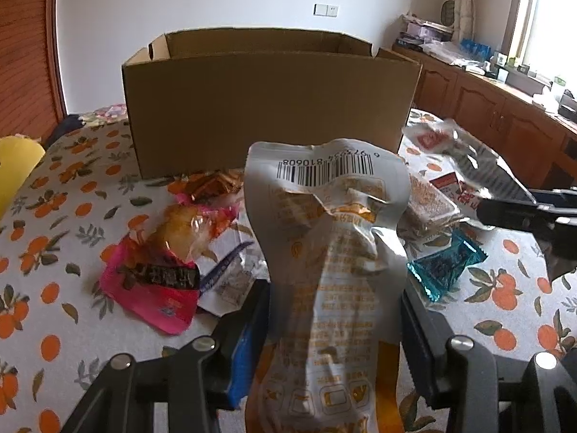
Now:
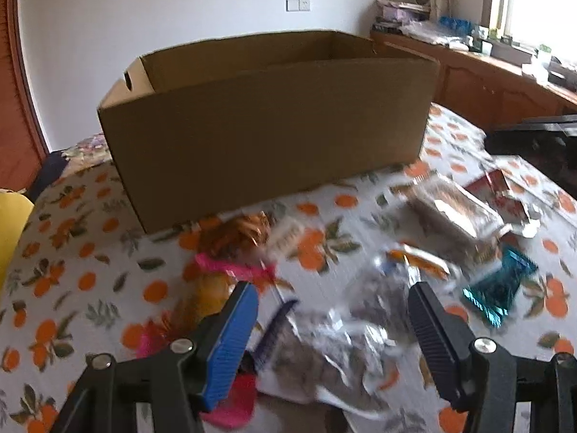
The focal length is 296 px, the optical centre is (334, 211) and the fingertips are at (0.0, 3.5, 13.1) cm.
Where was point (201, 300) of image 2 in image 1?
[170, 223]
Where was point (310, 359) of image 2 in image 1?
[247, 284]
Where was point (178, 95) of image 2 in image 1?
[191, 62]
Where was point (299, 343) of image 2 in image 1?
[242, 272]
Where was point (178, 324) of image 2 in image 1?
[147, 240]
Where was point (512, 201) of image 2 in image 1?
[477, 200]
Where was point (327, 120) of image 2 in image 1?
[310, 101]
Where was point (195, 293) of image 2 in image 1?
[168, 220]
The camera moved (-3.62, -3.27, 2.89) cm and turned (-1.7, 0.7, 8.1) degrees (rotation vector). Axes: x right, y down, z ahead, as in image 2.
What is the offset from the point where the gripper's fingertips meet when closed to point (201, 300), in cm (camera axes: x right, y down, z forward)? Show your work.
Same point in image 1: (170, 223)
Lens distortion: too large to triangulate
Depth ~ 14.6 cm
Right of the camera ~ -7.3 cm
Down from the camera ~ 4.9 cm
From the fingertips = (right, down, depth) - fingertips = (-7.3, 4.9, 14.6) - (0.0, 3.5, 13.1) = (-7.3, 1.4, 1.5) cm
Would the fingertips close on that exact spot? no
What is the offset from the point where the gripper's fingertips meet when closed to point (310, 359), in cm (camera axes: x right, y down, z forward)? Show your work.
Same point in image 1: (247, 284)
Lens distortion: too large to triangulate
Depth ~ 14.2 cm
Right of the camera ~ -1.3 cm
Down from the camera ~ 7.8 cm
From the fingertips = (right, down, depth) - fingertips = (-1.3, 7.8, 14.2) - (0.0, 3.5, 13.1) = (-1.3, 4.3, 1.1) cm
Would the fingertips close on that exact spot? no
